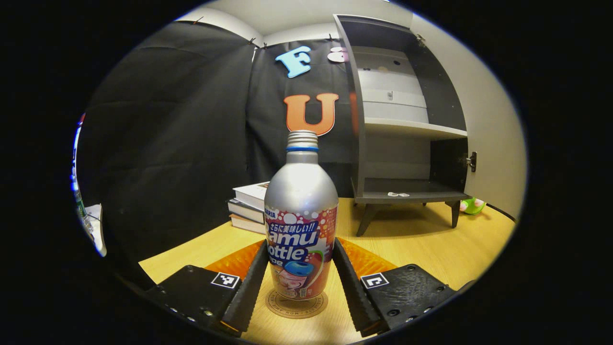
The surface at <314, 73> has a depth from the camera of 76.4 centimeters.
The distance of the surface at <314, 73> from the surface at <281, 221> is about 100.4 centimeters.
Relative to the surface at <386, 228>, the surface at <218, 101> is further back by 29.8 centimeters.
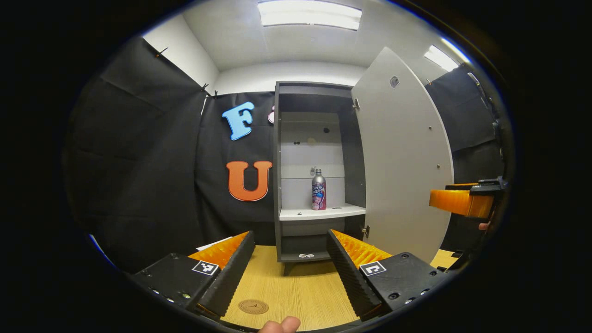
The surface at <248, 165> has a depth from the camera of 93.2 centimeters.
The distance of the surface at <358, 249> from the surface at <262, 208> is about 82.3 centimeters.
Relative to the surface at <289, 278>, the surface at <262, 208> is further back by 41.8 centimeters.
